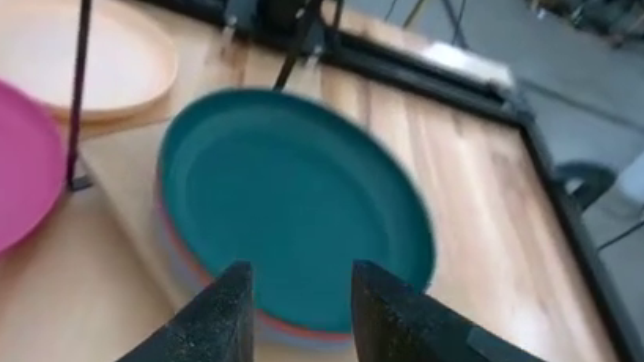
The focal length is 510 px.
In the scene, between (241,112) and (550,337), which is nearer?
(241,112)

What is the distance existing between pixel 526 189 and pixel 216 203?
44.6cm

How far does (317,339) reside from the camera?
11.18 inches

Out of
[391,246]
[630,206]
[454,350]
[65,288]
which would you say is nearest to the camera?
[454,350]

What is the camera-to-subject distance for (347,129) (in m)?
0.394

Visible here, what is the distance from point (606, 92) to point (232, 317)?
399.5 cm

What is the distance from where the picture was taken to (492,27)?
3.560m

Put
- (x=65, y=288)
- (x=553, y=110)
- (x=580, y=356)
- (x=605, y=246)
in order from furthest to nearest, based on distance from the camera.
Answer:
(x=553, y=110), (x=605, y=246), (x=580, y=356), (x=65, y=288)

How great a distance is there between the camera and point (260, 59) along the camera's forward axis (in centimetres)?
59.5

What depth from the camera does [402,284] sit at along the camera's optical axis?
9.5cm

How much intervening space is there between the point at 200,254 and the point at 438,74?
53.1 cm

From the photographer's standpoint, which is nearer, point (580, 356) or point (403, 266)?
point (403, 266)

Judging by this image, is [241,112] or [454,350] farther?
[241,112]

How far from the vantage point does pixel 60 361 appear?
0.937 ft

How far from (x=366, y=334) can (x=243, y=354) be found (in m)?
0.025

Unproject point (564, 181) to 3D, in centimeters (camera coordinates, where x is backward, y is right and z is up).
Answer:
(-65.3, 28.8, -0.1)

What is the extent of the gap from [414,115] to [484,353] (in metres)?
0.599

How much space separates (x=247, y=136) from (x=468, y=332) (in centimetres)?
29.8

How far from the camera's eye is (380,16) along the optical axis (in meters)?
2.914

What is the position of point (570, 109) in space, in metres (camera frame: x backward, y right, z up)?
(-3.127, 1.411, 0.409)

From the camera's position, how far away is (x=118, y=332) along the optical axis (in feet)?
1.027

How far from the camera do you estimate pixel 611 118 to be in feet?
10.747

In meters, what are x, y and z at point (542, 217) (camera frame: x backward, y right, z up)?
(-0.614, 0.248, -0.043)
